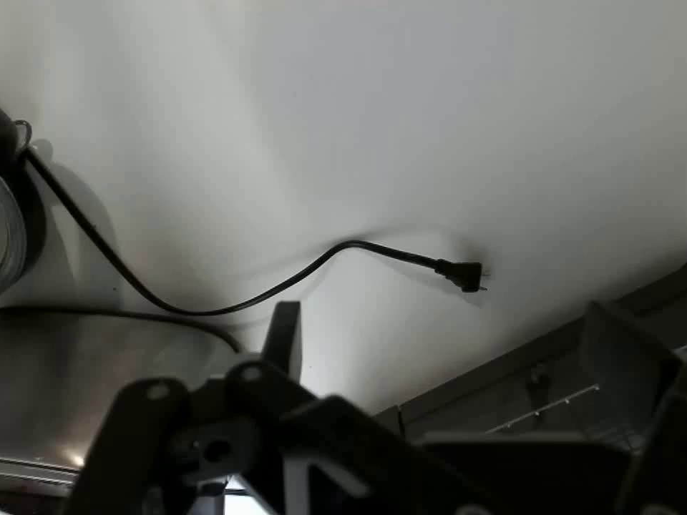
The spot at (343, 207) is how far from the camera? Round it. That's 16 inches.
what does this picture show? a black power cord with a plug on its end lies across a white surface, with dark gripper parts along the bottom of the view.
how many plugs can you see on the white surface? there is one plug.
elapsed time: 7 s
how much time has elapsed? 7 seconds have elapsed.
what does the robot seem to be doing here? probably reaching for a power plug
